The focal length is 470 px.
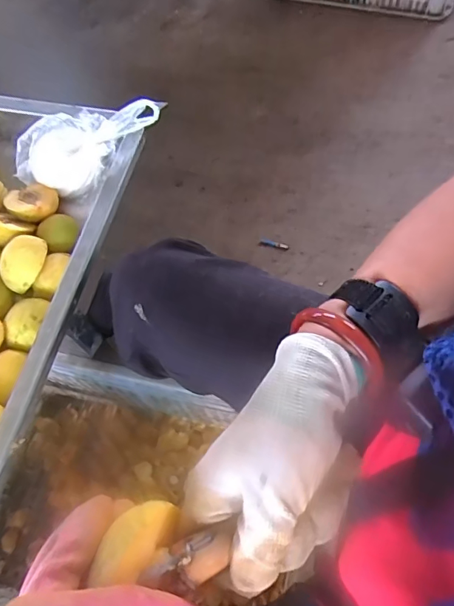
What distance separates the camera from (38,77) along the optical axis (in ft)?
6.04

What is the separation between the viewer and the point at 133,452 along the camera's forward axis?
85.9 cm

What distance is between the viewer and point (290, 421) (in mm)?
248

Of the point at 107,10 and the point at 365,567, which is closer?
the point at 365,567

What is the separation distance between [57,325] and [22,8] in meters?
1.75

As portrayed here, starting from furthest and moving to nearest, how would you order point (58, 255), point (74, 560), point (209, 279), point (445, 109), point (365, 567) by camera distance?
point (445, 109)
point (58, 255)
point (209, 279)
point (365, 567)
point (74, 560)

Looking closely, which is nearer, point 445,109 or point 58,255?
point 58,255

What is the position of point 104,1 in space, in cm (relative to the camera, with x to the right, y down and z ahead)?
(-45.1, -111.2, 174.9)

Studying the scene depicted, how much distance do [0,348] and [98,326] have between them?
0.17 meters

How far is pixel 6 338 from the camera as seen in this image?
1.695 feet

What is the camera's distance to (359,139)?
3.797 ft

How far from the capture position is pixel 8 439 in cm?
44.1

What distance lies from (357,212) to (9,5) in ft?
5.06

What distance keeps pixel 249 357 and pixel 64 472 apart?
1.762 feet

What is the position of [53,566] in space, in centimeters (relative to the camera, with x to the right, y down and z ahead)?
(-8.1, 12.3, 22.2)

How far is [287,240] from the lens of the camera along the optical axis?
101.4 cm

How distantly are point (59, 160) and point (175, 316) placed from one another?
0.27 meters

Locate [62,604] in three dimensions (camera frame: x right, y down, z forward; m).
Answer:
(-0.066, 0.121, 0.190)

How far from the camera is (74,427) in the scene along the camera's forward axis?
0.89m

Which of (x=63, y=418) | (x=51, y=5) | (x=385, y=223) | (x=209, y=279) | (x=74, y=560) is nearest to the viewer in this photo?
(x=74, y=560)

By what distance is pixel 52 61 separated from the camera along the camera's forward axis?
1.83m

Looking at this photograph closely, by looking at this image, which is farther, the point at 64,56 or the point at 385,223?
the point at 64,56

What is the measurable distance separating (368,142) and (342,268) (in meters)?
0.38
